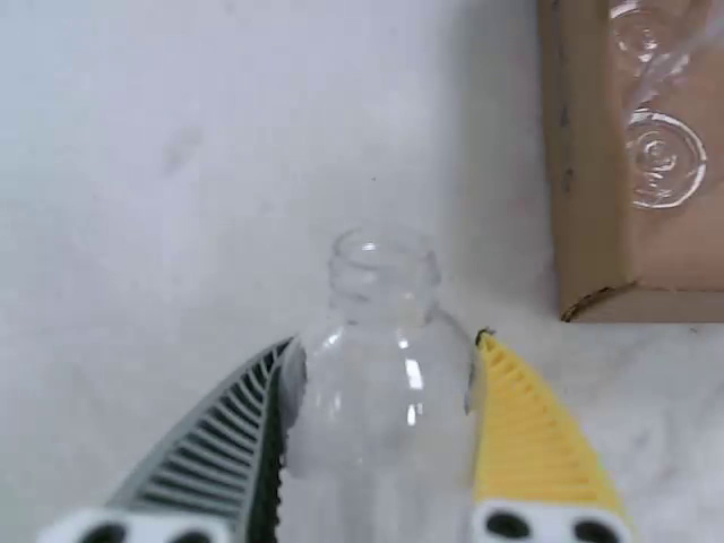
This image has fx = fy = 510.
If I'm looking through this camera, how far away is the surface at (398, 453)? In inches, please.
Approx. 5 inches.

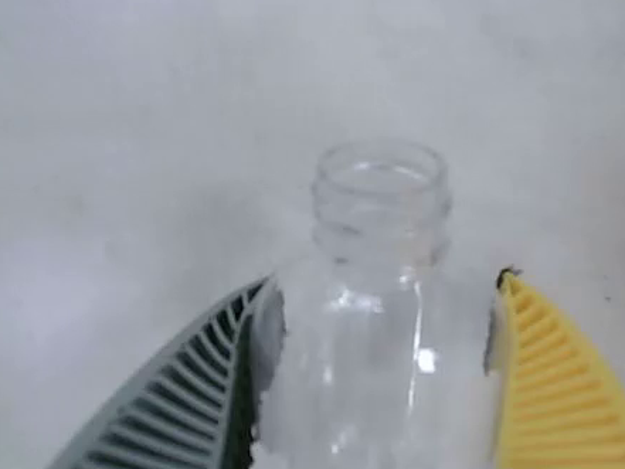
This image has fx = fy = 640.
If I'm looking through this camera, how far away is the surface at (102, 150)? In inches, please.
Approx. 6 inches.

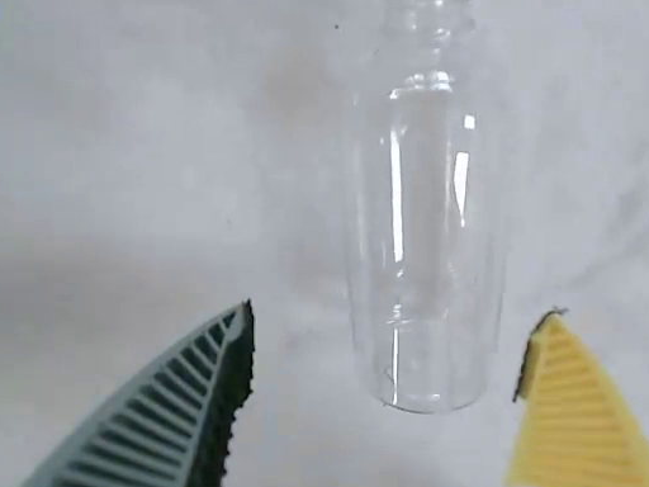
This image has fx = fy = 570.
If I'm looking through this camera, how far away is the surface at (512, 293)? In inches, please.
Approx. 7 inches.

